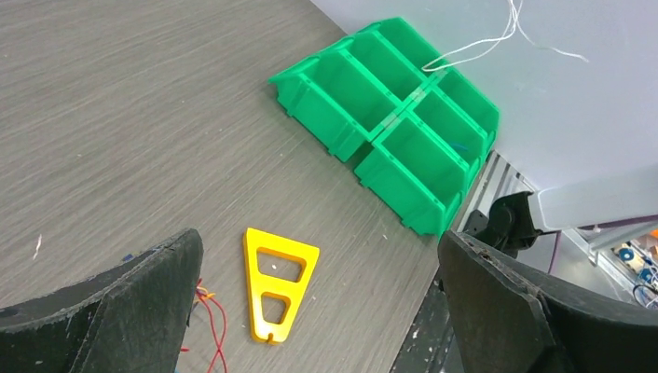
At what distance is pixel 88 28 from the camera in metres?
0.55

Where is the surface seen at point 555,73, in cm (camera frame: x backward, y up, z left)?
(-73.8, 21.0, -42.0)

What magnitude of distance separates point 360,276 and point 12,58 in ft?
1.65

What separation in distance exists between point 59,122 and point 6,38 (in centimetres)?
13.2

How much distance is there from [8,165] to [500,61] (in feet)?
2.58

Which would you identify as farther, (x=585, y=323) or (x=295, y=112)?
(x=295, y=112)

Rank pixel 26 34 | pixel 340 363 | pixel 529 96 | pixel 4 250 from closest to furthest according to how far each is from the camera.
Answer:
pixel 4 250
pixel 340 363
pixel 26 34
pixel 529 96

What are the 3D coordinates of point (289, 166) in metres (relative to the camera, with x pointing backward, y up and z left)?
(-0.587, 0.029, 0.057)

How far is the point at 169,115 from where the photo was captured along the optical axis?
535 millimetres

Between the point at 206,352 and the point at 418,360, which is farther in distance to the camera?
the point at 418,360

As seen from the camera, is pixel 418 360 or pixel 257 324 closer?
pixel 257 324

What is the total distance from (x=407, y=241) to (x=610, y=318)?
562 mm

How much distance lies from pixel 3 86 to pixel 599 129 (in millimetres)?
929

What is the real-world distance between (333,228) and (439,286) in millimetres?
186

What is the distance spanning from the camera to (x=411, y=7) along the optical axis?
80.5 cm

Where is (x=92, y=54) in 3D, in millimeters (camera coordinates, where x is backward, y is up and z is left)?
(-528, 173, 310)

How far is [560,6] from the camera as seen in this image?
68.0 cm

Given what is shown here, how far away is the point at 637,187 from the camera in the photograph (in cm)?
45.1

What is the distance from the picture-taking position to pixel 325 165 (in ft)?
2.03

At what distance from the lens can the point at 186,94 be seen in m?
0.57

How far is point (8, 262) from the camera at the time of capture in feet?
1.22

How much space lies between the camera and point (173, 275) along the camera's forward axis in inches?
4.67

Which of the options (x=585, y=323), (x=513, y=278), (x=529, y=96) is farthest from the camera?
(x=529, y=96)
